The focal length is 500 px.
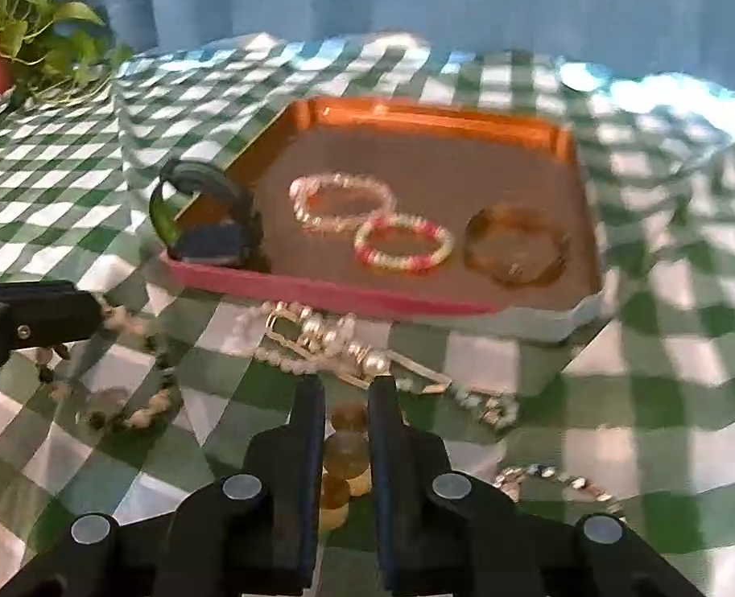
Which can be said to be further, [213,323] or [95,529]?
[213,323]

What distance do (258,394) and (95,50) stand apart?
0.66 m

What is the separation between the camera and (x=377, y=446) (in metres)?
0.10

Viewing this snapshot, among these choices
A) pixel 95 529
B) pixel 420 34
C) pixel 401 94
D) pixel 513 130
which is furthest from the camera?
pixel 420 34

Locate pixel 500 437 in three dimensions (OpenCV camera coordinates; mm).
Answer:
(53, 56, 187)

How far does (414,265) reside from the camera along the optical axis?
26.8cm

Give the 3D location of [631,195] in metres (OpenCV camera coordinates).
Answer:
(0.195, -0.072, 0.322)

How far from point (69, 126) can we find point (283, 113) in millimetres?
305

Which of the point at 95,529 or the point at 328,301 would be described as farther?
the point at 328,301

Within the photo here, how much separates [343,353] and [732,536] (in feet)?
0.61

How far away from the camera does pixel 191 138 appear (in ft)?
1.37

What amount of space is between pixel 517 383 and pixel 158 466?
155 millimetres

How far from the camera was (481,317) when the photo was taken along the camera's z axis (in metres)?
0.22

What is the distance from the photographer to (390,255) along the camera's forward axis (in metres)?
0.28

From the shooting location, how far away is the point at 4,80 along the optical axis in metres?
0.55

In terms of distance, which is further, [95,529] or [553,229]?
[553,229]

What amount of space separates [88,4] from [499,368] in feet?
2.62

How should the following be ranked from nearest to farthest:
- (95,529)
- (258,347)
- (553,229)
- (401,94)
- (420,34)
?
(95,529) → (258,347) → (553,229) → (401,94) → (420,34)

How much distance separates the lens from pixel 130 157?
0.38 metres

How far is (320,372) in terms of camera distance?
0.718ft

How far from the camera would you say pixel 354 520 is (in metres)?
0.17

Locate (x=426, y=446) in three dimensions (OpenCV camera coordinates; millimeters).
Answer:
(12, 29, 95)

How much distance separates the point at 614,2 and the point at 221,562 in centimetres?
58.6
